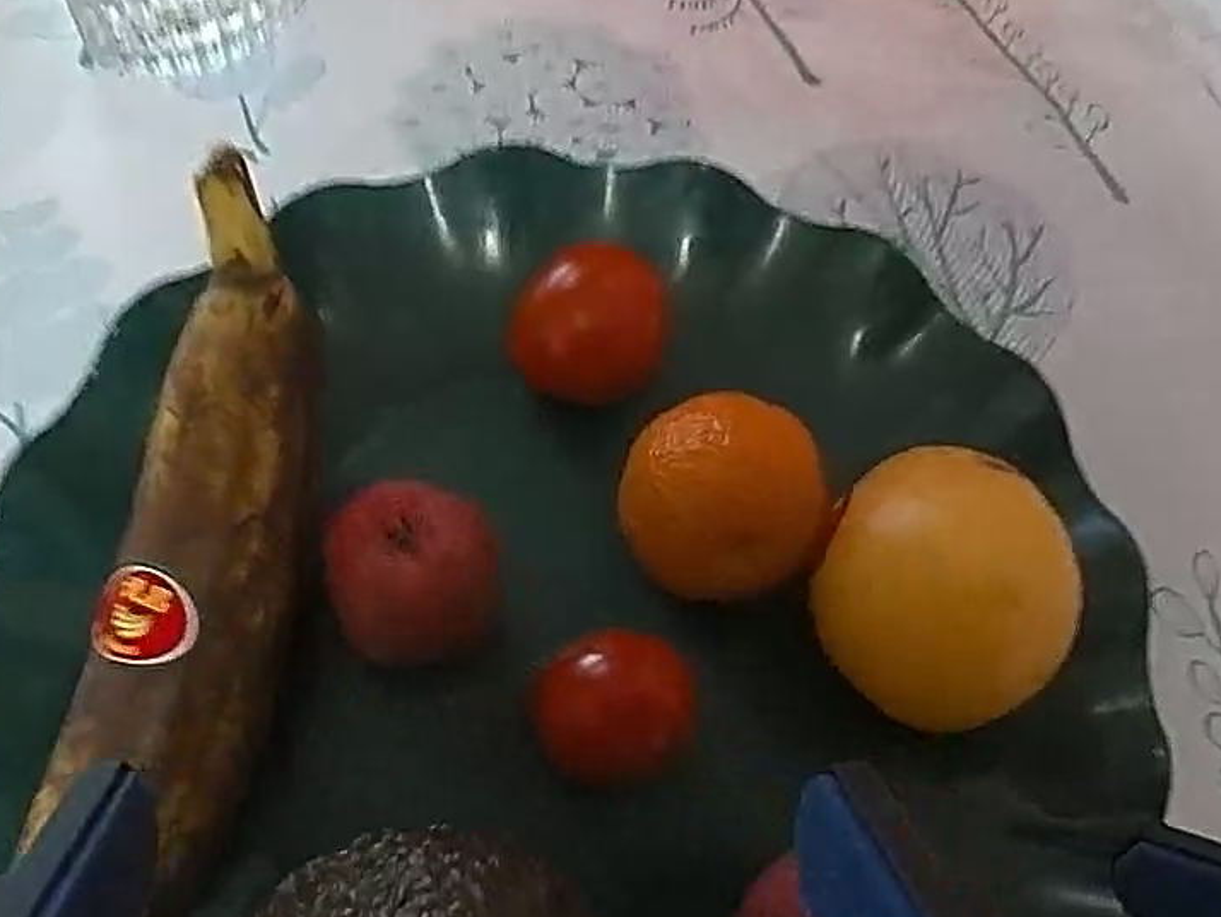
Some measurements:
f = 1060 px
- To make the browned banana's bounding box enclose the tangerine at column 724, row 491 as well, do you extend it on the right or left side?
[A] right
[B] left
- A
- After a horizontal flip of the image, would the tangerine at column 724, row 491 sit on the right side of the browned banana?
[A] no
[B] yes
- A
